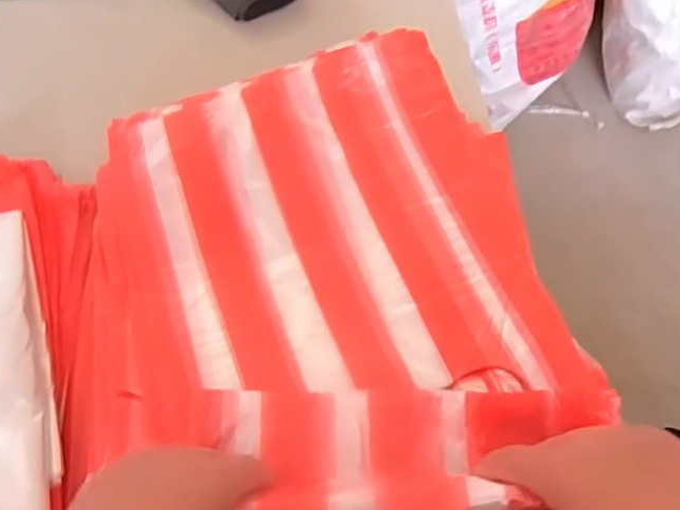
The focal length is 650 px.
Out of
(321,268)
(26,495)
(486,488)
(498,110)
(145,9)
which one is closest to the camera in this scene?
(486,488)

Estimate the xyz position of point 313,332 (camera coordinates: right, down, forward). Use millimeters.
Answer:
(-22, 61, 513)

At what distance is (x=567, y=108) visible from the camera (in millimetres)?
1225

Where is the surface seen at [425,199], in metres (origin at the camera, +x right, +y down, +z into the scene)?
(0.074, -0.049, 0.571)

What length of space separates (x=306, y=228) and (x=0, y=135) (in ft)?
1.194

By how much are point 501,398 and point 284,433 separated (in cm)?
15.5

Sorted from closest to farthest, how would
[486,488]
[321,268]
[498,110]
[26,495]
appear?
1. [486,488]
2. [26,495]
3. [321,268]
4. [498,110]

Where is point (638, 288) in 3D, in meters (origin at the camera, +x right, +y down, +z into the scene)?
(0.483, 0.053, 1.071)

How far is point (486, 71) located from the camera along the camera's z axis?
1100mm

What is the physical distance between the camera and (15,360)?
1.605ft

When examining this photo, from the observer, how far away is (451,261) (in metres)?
0.545

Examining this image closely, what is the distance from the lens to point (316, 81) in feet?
1.984

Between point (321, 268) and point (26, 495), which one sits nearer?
point (26, 495)

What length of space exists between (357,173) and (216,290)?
16.5cm

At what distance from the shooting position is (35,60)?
721mm

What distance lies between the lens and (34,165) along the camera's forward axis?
599 mm

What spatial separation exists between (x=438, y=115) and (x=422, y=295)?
0.578 feet

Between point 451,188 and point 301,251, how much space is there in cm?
14.5

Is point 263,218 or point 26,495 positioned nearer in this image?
point 26,495

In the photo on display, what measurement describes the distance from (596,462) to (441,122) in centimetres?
34.3

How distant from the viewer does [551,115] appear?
3.977 ft

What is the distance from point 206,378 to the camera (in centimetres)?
48.7

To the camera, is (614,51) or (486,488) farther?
(614,51)
